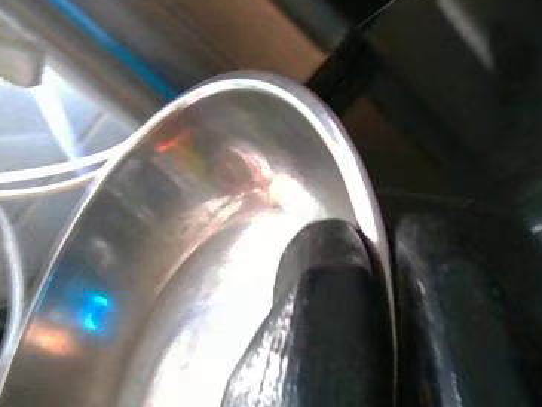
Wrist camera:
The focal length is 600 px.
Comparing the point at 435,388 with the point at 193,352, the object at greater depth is the point at 193,352.
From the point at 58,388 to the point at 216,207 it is 8.9 cm.
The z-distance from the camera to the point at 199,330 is 19.9 cm.
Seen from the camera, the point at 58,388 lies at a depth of 22.1 cm.
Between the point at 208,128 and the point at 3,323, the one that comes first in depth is the point at 208,128.
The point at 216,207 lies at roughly 21.0 cm from the camera.
